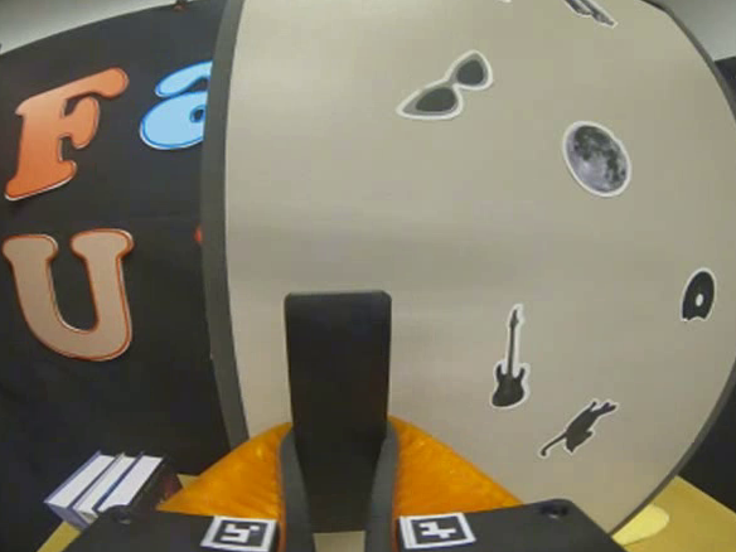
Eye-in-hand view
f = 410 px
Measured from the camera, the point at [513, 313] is 199 millimetres away.
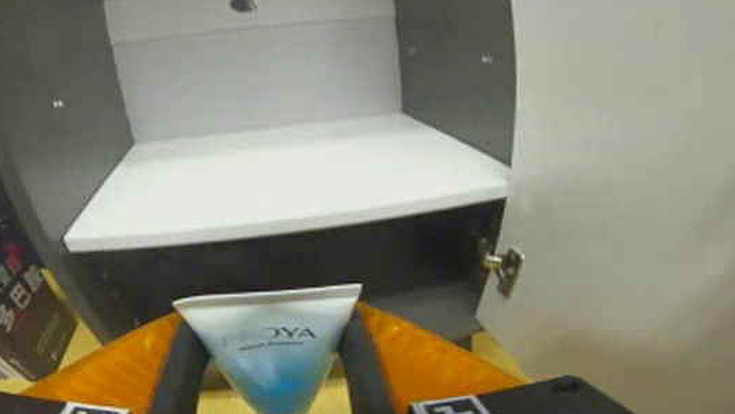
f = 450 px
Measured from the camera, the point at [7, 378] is 443 millimetres away.
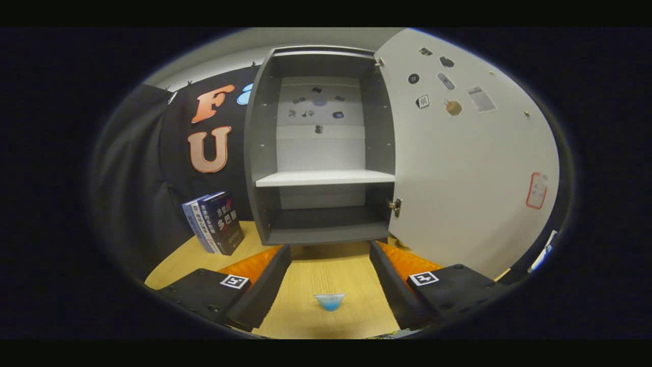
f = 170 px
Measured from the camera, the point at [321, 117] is 679 millimetres away.
